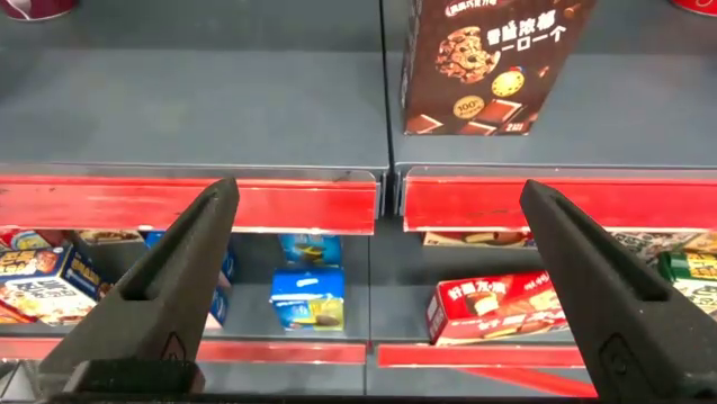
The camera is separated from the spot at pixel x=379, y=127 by 0.266 m.
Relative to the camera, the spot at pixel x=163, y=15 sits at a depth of 0.360 m.
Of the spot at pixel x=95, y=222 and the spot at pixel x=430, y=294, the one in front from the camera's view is the spot at pixel x=95, y=222.
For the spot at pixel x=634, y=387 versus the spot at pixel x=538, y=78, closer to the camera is the spot at pixel x=634, y=387.
